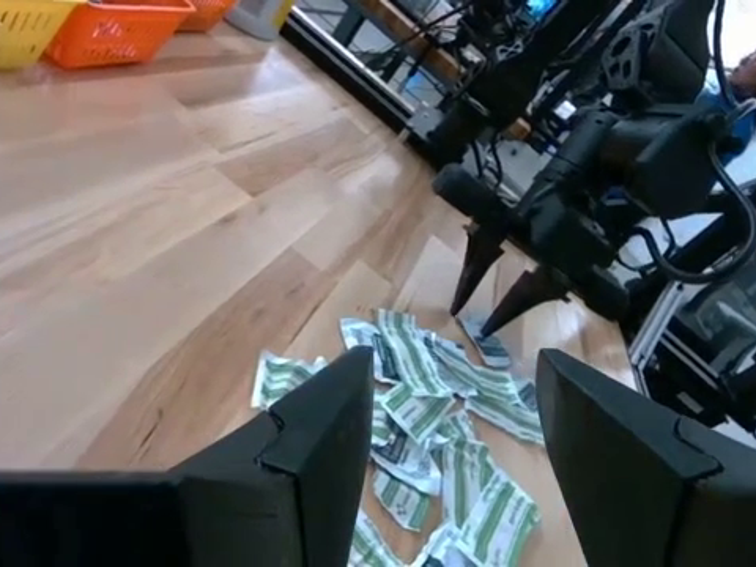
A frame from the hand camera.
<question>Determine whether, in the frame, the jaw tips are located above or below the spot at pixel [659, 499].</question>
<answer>above</answer>
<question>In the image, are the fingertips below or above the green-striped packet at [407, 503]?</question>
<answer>above</answer>
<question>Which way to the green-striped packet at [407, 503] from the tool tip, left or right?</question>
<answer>left</answer>
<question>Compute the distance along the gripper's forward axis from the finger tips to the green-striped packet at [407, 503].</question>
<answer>11.7 cm</answer>
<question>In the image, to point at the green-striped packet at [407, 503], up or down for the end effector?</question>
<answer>down</answer>
